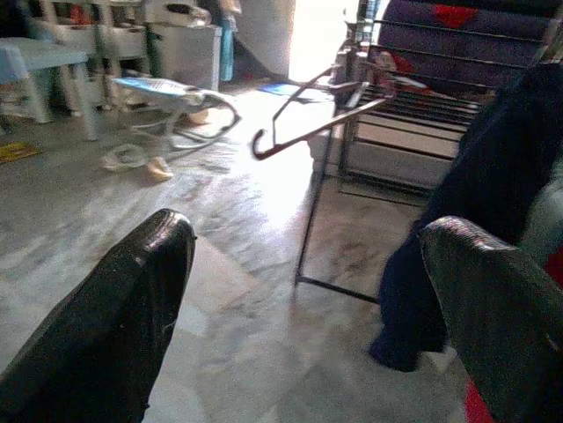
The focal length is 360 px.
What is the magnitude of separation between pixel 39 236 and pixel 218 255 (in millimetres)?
586

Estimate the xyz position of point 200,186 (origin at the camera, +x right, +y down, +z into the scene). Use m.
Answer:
(-0.349, -0.092, 1.520)

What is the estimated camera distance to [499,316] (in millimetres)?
70

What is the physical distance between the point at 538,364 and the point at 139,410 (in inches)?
2.96

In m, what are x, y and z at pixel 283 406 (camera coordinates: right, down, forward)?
(0.003, 0.440, 0.792)

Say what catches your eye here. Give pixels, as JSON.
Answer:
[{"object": "drying rack", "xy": [413, 106]}]

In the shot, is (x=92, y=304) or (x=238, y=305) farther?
(x=238, y=305)

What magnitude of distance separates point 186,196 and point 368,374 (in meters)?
0.938

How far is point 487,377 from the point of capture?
75mm

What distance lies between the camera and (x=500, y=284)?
70 millimetres

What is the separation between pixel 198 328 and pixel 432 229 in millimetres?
921

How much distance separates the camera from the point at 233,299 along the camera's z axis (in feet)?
3.340

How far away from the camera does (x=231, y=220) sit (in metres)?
1.335

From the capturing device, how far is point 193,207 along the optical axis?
1382mm

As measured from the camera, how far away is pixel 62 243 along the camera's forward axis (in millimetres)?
1139

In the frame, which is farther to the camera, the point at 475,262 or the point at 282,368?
the point at 282,368

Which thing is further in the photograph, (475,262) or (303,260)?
(303,260)

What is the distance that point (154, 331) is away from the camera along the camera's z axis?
75mm
